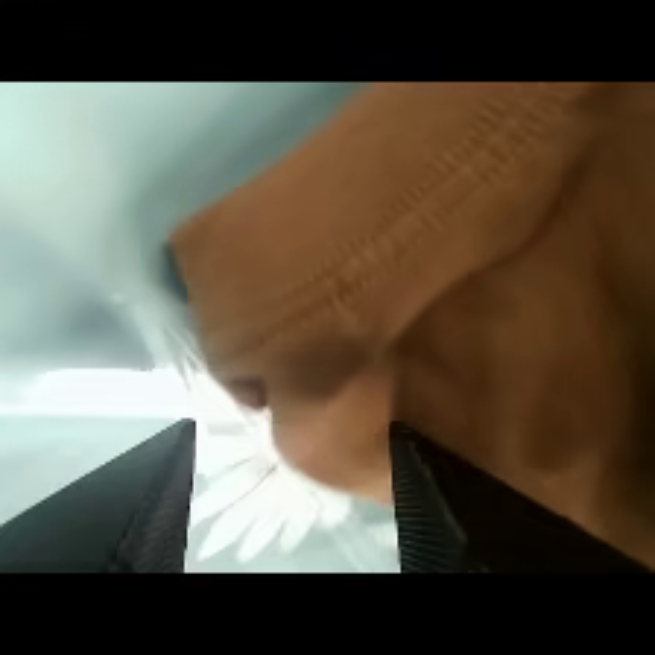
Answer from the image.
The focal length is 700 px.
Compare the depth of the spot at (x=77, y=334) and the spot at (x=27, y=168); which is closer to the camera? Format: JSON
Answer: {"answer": "spot at (x=27, y=168)"}
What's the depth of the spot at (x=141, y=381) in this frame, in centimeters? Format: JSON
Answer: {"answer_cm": 17.6}
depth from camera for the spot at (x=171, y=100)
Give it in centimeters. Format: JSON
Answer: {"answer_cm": 14.2}
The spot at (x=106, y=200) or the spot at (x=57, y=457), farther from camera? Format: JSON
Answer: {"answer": "spot at (x=57, y=457)"}
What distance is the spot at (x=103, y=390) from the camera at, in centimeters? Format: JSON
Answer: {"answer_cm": 17.2}
